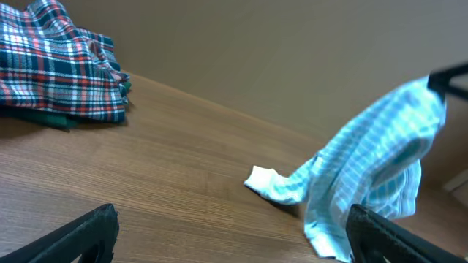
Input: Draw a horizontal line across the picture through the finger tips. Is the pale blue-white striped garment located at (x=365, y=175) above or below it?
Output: above
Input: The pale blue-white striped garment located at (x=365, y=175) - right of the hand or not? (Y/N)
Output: Y
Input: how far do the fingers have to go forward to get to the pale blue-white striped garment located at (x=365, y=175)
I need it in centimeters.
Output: 14.5 centimeters
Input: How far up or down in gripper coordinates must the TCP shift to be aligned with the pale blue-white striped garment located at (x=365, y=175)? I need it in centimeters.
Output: down by 8.8 centimeters
